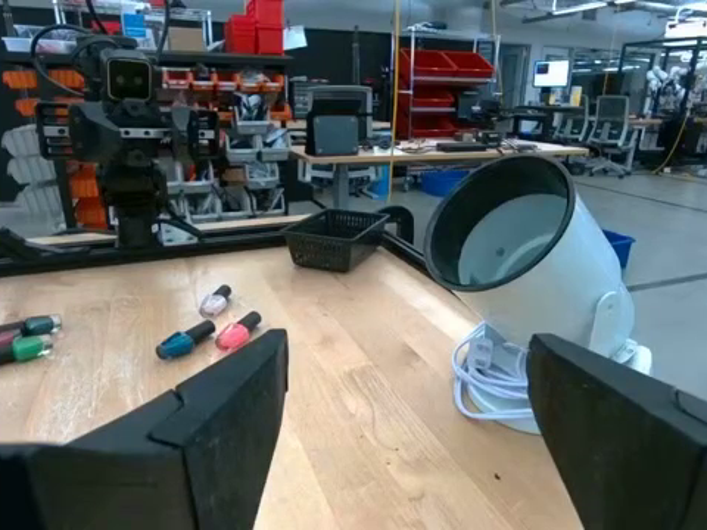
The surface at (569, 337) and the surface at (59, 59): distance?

260.9 centimeters

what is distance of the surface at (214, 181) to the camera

235.8 centimeters

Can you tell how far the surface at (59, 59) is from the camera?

219.9 centimeters

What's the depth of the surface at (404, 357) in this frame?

45.5 centimeters

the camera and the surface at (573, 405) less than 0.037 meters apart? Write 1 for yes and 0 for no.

0

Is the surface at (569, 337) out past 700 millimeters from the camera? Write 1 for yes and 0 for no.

0

